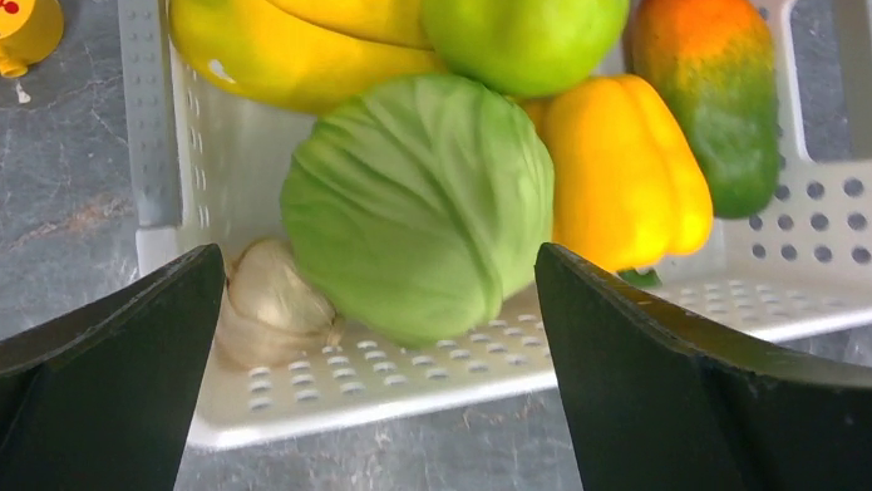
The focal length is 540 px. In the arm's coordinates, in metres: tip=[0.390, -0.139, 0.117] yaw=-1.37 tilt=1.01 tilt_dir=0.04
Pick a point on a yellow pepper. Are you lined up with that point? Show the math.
Yellow pepper: pixel (634, 207)
Going straight down, the gripper lands at: (363, 258)
Offset right in the picture ≈ 0.106 m
Offset up in the picture ≈ 0.017 m
Picture right, in the arm's axes = (cos(yaw), sin(yaw)) = (cos(-1.37), sin(-1.37)) = (0.199, -0.980)
Picture up, in the arm's axes = (-sin(yaw), cos(yaw)) = (0.980, 0.199)
Move = offset right × picture right + offset up × picture up = 0.106 × (0.199, -0.980) + 0.017 × (0.980, 0.199) = (0.038, -0.100) m
New position = tip + move = (0.390, -0.139) + (0.038, -0.100) = (0.428, -0.239) m
Distance to move = √(0.038² + (-0.100)²) = 0.107 m
Lined up (within 0.02 m)? 0.107 ≥ 0.02, so no
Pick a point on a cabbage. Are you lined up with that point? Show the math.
Cabbage: pixel (419, 186)
Going straight down, the gripper lands at: (363, 258)
Offset right in the picture ≈ 0.016 m
Offset up in the picture ≈ 0.021 m
Picture right, in the arm's axes = (cos(yaw), sin(yaw)) = (cos(-1.37), sin(-1.37)) = (0.199, -0.980)
Picture up, in the arm's axes = (-sin(yaw), cos(yaw)) = (0.980, 0.199)
Move = offset right × picture right + offset up × picture up = 0.016 × (0.199, -0.980) + 0.021 × (0.980, 0.199) = (0.024, -0.012) m
New position = tip + move = (0.390, -0.139) + (0.024, -0.012) = (0.414, -0.151) m
Distance to move = √(0.024² + (-0.012)²) = 0.027 m
Lined up (within 0.02 m)? 0.027 ≥ 0.02, so no
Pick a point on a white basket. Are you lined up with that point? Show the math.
White basket: pixel (797, 271)
Going straight down, the gripper lands at: (363, 258)
Offset right in the picture ≈ 0.223 m
Offset up in the picture ≈ -0.011 m
Picture right, in the arm's axes = (cos(yaw), sin(yaw)) = (cos(-1.37), sin(-1.37)) = (0.199, -0.980)
Picture up, in the arm's axes = (-sin(yaw), cos(yaw)) = (0.980, 0.199)
Move = offset right × picture right + offset up × picture up = 0.223 × (0.199, -0.980) + (-0.011) × (0.980, 0.199) = (0.034, -0.221) m
New position = tip + move = (0.390, -0.139) + (0.034, -0.221) = (0.424, -0.360) m
Distance to move = √(0.034² + (-0.221)²) = 0.224 m
Lined up (within 0.02 m)? 0.224 ≥ 0.02, so no
